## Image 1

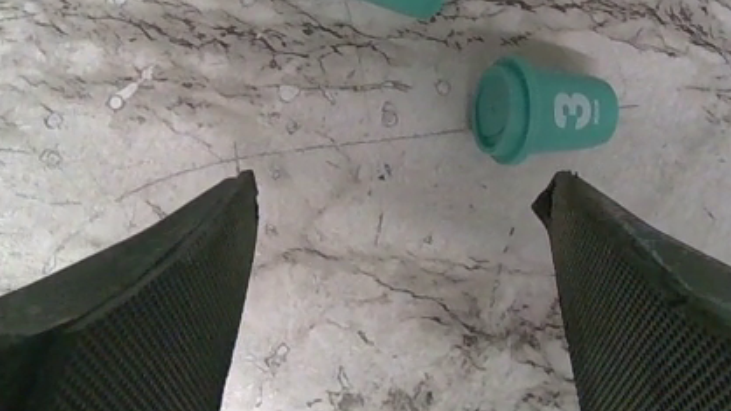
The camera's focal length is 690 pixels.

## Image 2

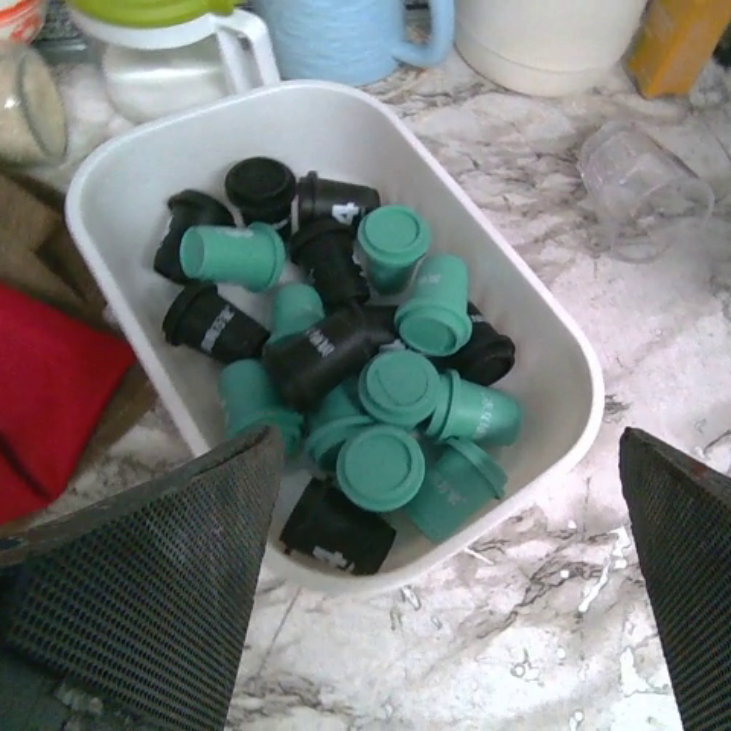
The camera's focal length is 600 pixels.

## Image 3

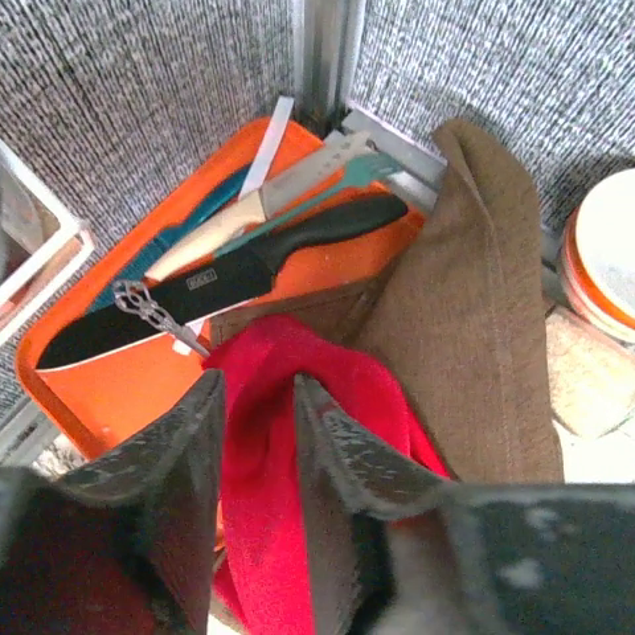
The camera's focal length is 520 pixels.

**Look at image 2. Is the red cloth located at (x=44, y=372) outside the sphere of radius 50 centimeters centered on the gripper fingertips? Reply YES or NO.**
NO

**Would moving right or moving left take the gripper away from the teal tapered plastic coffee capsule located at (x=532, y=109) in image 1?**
left

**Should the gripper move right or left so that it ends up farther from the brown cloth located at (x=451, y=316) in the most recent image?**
left

